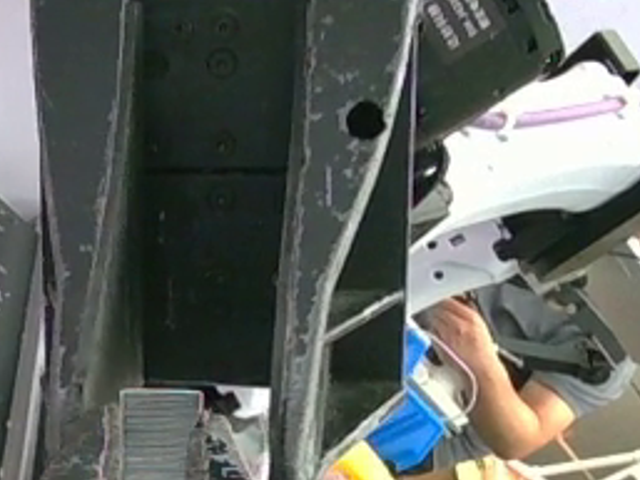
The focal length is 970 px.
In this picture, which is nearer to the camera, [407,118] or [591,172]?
[407,118]

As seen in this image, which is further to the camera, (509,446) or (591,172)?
(509,446)

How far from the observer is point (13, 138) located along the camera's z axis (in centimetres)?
84.9

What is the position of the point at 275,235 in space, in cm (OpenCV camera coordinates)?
(-1.1, -0.1, 22.3)

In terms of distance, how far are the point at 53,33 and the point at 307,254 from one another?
0.244ft

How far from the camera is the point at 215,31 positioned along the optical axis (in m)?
0.22

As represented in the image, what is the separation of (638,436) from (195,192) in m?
4.59

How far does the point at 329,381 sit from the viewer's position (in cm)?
21.4

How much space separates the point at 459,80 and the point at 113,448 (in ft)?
0.66

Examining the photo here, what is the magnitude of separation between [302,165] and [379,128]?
18 millimetres

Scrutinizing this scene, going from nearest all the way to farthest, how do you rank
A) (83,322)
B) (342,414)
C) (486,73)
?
(83,322)
(342,414)
(486,73)

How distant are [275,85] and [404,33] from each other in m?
0.03

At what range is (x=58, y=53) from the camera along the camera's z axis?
0.654ft

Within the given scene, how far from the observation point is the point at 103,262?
0.18 m

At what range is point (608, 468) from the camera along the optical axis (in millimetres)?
4328

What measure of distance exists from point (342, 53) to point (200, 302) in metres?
0.07

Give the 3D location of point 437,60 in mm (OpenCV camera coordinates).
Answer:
(33, -52, 297)

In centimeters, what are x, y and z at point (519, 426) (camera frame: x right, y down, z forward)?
(32.5, 31.2, 166.7)

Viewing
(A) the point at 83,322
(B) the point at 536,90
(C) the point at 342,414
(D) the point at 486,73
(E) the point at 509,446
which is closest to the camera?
(A) the point at 83,322

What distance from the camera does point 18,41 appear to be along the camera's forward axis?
79.8 cm

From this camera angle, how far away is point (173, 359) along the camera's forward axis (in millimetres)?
228

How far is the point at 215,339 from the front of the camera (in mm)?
227
